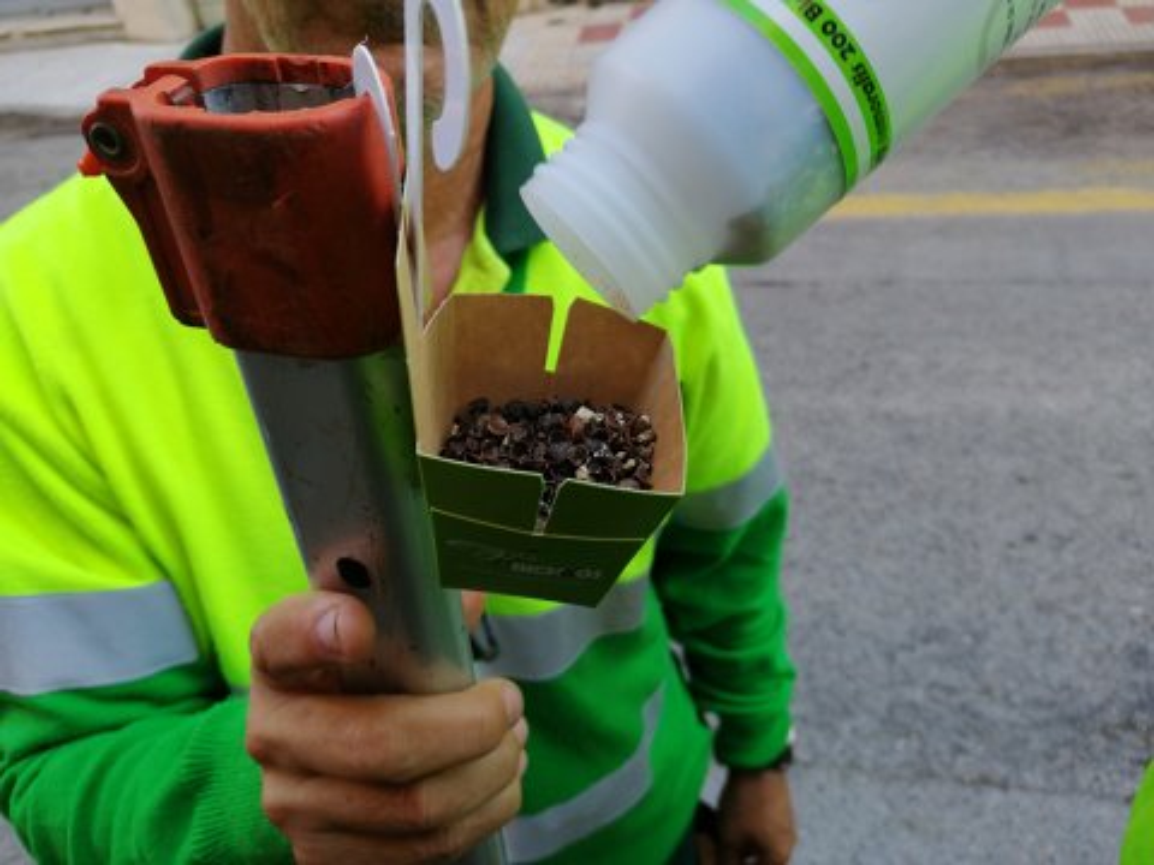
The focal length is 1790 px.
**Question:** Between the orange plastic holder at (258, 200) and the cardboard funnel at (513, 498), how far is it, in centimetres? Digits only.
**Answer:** 10.6

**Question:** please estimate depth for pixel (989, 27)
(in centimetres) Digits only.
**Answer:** 56.3

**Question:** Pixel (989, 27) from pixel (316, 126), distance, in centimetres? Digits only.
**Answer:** 23.3

